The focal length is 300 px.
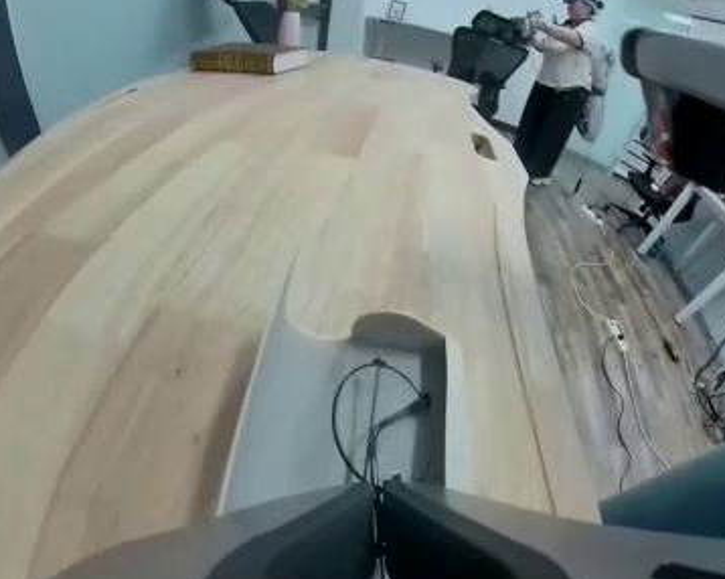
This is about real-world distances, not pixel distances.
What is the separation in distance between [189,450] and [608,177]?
14.498ft

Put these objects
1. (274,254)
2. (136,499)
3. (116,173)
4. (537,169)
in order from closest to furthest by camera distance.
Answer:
(136,499), (274,254), (116,173), (537,169)

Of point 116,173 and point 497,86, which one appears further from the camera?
point 497,86

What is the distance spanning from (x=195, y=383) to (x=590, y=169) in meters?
4.202

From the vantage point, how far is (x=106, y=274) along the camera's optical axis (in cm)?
17.6

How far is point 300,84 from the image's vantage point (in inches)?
21.34

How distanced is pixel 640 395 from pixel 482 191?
1385 mm

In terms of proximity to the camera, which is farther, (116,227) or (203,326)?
(116,227)

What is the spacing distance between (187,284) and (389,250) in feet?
0.454

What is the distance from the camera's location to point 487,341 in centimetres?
17.9

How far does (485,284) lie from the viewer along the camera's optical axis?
0.214 m

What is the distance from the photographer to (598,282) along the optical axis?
1.488 metres

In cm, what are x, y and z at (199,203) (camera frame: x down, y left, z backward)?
(-7.3, 13.2, -23.7)

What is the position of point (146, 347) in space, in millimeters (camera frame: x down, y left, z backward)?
(27, 117, -145)

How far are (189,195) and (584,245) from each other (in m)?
2.193

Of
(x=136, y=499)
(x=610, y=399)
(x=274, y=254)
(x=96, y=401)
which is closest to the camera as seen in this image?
(x=136, y=499)

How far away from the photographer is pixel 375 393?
0.482 feet

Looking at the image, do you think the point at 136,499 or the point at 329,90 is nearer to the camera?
the point at 136,499

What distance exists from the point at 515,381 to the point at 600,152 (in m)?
4.050

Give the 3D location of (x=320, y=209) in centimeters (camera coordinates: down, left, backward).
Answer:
(-6.5, 3.4, -24.8)

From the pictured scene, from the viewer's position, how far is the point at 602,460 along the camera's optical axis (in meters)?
0.779

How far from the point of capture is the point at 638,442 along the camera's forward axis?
83.1cm

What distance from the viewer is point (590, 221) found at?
6.660ft
